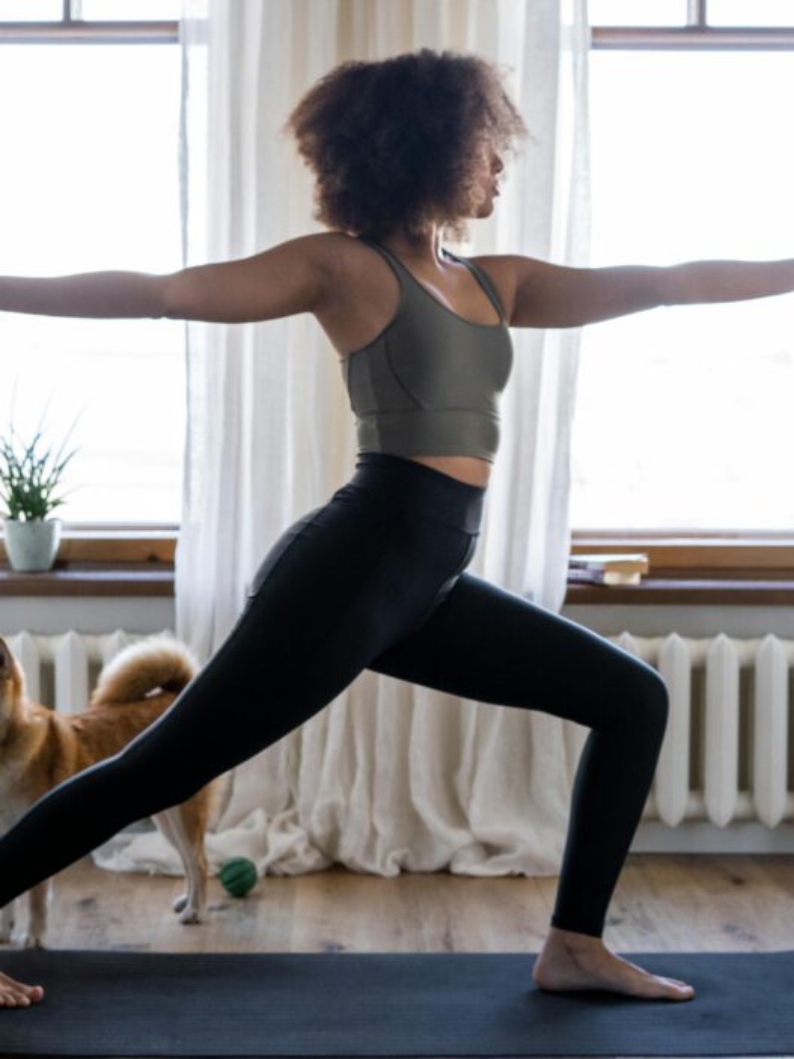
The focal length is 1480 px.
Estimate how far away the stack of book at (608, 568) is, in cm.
332.2
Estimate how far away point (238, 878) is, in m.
2.994
